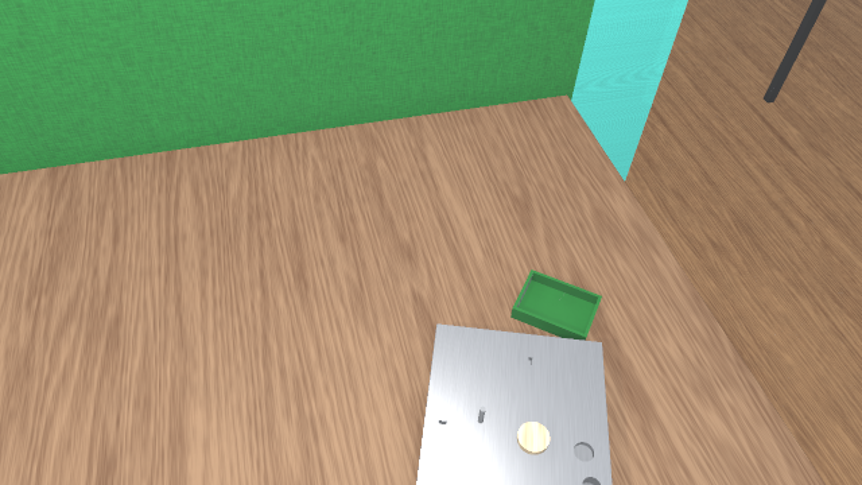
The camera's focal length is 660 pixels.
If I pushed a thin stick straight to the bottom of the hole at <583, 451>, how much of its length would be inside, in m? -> 0.007
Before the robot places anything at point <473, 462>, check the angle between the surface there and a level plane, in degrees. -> 0
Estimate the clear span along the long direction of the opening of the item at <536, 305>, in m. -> 0.098
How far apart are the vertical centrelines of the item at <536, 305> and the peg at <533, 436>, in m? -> 0.220
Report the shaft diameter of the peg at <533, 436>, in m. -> 0.038
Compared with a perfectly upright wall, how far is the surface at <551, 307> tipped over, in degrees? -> 90
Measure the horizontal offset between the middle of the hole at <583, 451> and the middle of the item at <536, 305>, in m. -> 0.226
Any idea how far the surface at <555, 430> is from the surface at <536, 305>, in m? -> 0.210
